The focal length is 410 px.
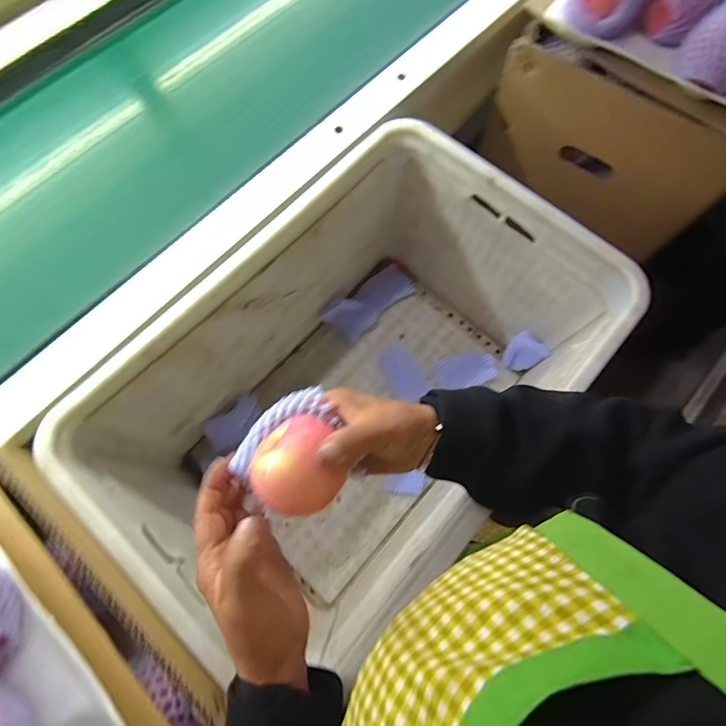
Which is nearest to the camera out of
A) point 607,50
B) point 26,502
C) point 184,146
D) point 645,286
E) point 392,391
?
point 26,502

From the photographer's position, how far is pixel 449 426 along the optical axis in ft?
1.023

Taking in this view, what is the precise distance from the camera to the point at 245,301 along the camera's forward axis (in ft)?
1.530

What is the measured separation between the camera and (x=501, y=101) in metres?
0.553

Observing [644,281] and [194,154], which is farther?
[194,154]

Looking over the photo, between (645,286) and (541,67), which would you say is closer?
(645,286)

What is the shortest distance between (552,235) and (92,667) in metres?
0.549

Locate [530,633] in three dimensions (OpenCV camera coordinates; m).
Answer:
(0.075, 0.121, 0.186)

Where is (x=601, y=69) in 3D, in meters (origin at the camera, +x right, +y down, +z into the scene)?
(0.276, -0.340, 0.479)

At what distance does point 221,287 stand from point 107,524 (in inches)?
9.31

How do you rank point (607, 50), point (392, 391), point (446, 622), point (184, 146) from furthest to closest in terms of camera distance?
1. point (184, 146)
2. point (392, 391)
3. point (607, 50)
4. point (446, 622)

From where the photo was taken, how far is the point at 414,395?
642 millimetres

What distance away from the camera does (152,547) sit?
1.215ft

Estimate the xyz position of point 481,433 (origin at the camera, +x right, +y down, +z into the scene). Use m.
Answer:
(0.089, 0.053, 0.311)

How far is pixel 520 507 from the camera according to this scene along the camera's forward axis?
0.326 metres

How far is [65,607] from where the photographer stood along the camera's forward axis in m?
0.299

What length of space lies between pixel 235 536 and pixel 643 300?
420 mm

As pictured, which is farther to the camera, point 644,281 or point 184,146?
point 184,146

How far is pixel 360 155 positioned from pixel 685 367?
1.379 metres

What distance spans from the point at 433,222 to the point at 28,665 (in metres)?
0.592

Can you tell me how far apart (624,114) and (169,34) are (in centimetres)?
76.1

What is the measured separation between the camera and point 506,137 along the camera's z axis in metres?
0.586

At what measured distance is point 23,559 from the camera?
0.310 m
